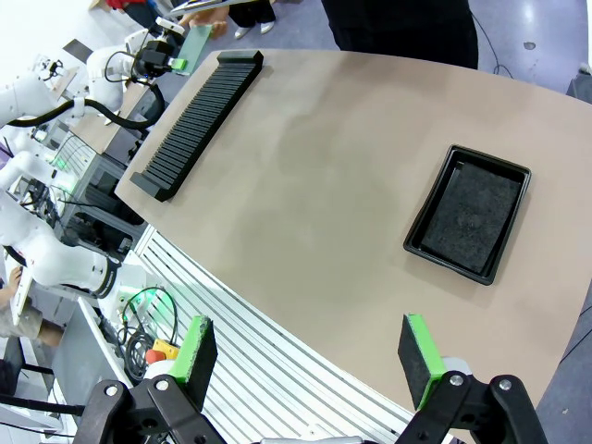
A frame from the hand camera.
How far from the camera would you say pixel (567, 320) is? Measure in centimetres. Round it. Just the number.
33

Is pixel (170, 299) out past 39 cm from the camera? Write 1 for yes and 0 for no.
1

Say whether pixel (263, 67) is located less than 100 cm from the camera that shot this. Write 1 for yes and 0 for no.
1

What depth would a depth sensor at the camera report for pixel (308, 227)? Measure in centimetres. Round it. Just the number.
58

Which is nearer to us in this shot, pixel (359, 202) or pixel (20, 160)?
pixel (359, 202)

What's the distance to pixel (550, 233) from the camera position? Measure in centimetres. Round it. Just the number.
38

